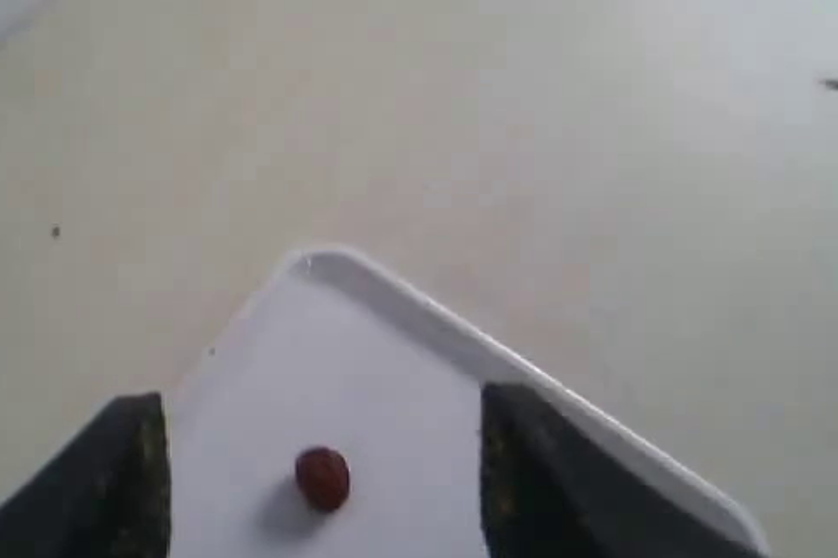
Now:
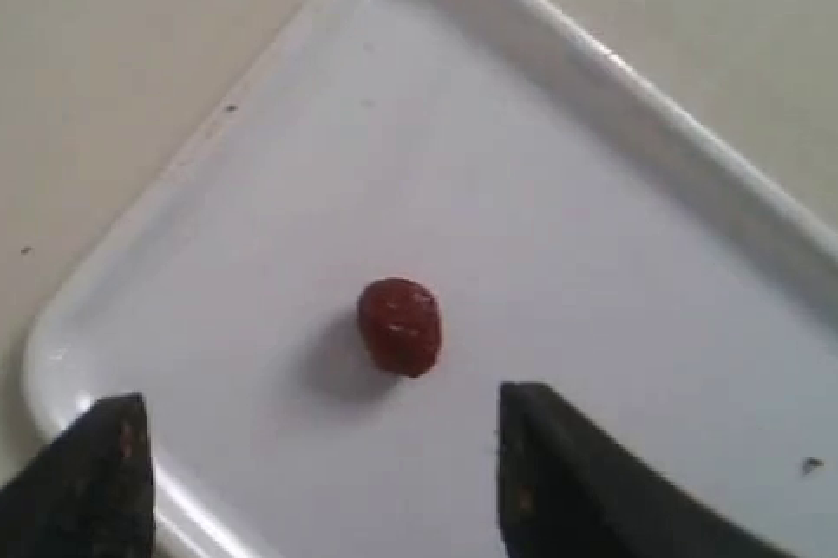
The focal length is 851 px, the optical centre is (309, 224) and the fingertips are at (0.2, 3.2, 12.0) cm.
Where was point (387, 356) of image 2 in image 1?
[314, 497]
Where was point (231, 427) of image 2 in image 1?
out of view
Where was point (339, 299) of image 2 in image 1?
[282, 468]
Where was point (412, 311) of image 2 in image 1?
[329, 464]
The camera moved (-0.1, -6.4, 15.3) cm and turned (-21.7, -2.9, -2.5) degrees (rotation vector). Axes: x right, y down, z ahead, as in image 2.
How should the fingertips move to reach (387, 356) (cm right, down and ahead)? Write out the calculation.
In image 1: (314, 497)
Lens distortion: small
With the camera's turn undone = (314, 497) rotated by (21.7, 2.9, 2.5) degrees = (352, 167)
Disparity in y = 167 - 356 = -189 px
Pixels from centre = 167 - 224 = -57 px
Depth = (focal length * move down - pixels from centre * move ahead) / disparity = (851 * (-6.4) - (-57) * 15.3) / (-189) = (-5446.4 - (-872.1)) / (-189) = -4574.3 / (-189) = 24.2 cm
Right of the camera = (x - centre x) * depth / focal length = (387 - 309) * 24.2 / 851 = 2.2 cm
Down from the camera = (y - centre y) * depth / focal length = (356 - 224) * 24.2 / 851 = 3.8 cm
From the fingertips = (right, down, depth) - fingertips = (2.2, 3.8, 24.2) - (0.2, 3.2, 12.0) = (2.0, 0.6, 12.2) cm
Between the fingers? no
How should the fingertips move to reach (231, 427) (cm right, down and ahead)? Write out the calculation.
In image 1: out of view, so can't triangulate
Estimated depth ≈ 25.2 cm
Right of the camera = (x - centre x) * depth / focal length = (231 - 309) * 25.2 / 851 = -2.3 cm
Down from the camera = (y - centre y) * depth / focal length = (427 - 224) * 25.2 / 851 = 6.0 cm
From the fingertips = (right, down, depth) - fingertips = (-2.3, 6.0, 25.2) - (0.2, 3.2, 12.0) = (-2.5, 2.8, 13.2) cm
Between the fingers? no
